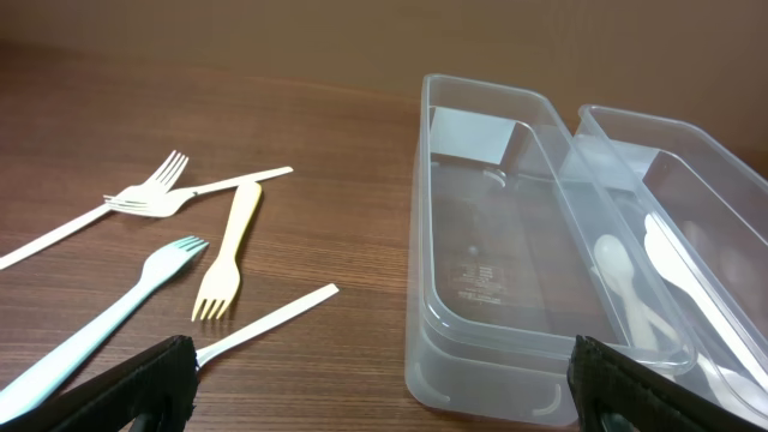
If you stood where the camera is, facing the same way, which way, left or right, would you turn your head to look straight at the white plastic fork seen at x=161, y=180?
Left.
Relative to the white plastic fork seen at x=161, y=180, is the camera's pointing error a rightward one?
Yes.
